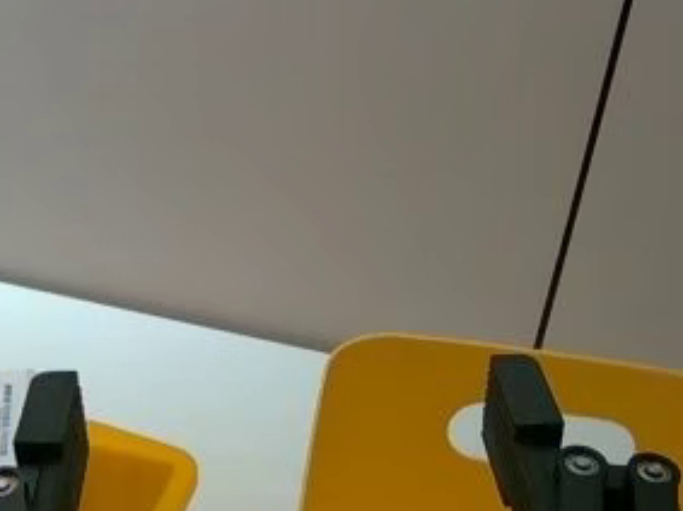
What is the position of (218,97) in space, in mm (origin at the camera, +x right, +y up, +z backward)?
(-70, 89, -532)

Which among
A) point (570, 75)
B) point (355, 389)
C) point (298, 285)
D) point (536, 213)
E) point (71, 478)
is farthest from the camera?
point (298, 285)

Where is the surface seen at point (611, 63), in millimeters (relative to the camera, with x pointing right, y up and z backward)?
(134, 97, -490)

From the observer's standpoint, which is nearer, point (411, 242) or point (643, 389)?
point (643, 389)

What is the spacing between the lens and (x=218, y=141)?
1.790 feet

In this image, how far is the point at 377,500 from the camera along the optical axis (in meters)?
0.449

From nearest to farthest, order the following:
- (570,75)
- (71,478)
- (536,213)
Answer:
(71,478)
(570,75)
(536,213)

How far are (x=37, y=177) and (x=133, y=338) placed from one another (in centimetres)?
11.8

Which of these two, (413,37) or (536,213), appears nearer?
(413,37)

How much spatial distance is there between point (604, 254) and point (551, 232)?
0.031 metres

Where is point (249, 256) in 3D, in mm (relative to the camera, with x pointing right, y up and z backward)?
(-57, -1, -582)

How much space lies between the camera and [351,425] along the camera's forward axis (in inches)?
16.63

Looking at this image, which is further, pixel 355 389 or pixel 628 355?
pixel 628 355

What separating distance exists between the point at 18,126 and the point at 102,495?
25.6cm

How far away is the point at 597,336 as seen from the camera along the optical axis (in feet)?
1.874

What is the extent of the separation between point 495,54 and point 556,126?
0.051m

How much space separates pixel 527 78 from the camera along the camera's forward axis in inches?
19.60

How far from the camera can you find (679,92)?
487 millimetres

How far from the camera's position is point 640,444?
433 mm

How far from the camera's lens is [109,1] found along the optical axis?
0.513 m

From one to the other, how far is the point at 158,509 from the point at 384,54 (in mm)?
265

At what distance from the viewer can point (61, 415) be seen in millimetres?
163

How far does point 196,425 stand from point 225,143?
0.162 m
